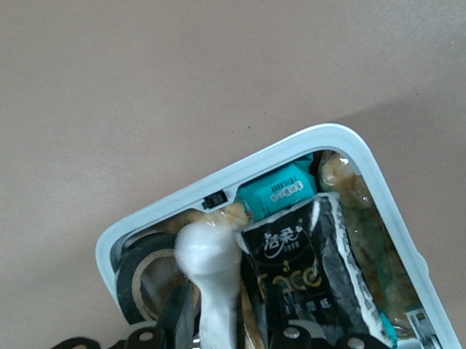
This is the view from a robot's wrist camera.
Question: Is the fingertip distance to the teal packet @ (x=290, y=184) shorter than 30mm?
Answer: No

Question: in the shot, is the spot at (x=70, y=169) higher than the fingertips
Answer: Yes

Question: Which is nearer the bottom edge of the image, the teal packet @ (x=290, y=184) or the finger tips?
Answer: The finger tips

